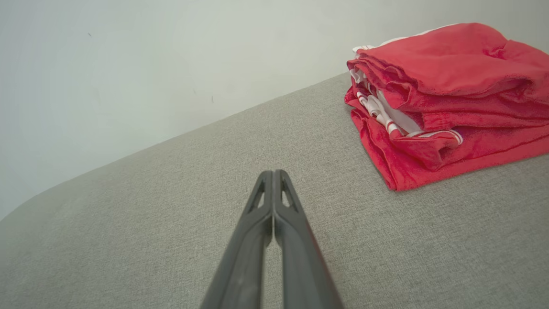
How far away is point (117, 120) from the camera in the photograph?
2.157ft

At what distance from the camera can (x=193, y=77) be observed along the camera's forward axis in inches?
24.28

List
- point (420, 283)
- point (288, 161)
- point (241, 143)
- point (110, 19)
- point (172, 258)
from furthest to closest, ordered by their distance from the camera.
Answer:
point (110, 19), point (241, 143), point (288, 161), point (172, 258), point (420, 283)

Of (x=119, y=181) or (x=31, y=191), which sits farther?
(x=31, y=191)

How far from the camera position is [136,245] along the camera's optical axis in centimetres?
24.7

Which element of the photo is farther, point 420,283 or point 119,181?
point 119,181

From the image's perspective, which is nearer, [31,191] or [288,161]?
[288,161]

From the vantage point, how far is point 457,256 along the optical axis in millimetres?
146

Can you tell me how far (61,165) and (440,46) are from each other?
37.82 inches

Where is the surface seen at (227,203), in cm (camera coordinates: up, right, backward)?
(-5.3, -5.0, -24.9)

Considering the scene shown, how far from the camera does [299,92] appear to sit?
0.444 m

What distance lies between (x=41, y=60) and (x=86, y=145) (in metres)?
0.234

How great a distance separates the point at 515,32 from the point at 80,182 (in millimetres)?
1120

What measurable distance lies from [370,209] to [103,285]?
0.267 metres

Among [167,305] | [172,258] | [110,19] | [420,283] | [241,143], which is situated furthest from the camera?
[110,19]

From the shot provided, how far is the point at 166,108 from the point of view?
651 mm

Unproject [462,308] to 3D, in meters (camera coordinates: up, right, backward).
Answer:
(-0.092, 0.113, -0.125)

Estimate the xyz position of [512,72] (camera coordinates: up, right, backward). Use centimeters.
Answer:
(6.2, 17.8, -16.5)

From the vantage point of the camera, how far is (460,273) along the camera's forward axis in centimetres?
13.8

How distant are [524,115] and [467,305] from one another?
16.2cm

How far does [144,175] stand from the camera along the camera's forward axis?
14.50 inches

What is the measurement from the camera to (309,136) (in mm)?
297

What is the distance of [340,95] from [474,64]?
0.611 ft
